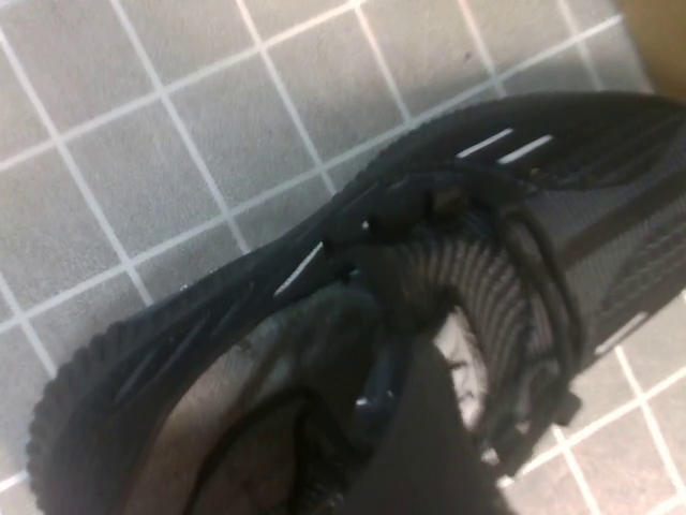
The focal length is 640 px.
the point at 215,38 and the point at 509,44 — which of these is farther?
the point at 509,44

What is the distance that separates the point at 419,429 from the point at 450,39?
20.9 centimetres

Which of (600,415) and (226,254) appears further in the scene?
(600,415)

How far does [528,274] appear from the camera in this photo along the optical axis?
184mm

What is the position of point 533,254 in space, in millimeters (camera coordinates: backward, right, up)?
(-185, 57, 3)

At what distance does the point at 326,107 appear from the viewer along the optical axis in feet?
0.791

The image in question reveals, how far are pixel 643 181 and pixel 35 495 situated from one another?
22.6 cm

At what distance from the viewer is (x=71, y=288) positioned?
8.85 inches

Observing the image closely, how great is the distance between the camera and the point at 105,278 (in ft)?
0.745

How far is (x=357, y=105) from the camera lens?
0.799ft

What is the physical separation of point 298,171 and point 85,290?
0.086 metres

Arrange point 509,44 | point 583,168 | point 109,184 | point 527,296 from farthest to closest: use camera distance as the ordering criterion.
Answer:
point 509,44 > point 109,184 > point 583,168 > point 527,296

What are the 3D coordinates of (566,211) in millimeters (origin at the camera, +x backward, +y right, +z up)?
(-194, 70, 16)

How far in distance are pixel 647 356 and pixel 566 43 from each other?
0.133 meters

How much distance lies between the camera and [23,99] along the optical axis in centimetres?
22.0

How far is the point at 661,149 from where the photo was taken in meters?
0.216

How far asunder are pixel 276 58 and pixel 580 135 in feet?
0.360

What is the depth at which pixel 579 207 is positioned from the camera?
0.197m

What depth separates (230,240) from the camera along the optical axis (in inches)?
9.27

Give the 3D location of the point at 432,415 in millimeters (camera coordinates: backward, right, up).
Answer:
(-78, 12, -18)

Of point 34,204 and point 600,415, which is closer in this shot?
point 34,204

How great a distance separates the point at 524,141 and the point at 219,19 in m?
0.115

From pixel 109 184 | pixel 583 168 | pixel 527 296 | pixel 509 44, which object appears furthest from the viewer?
pixel 509 44
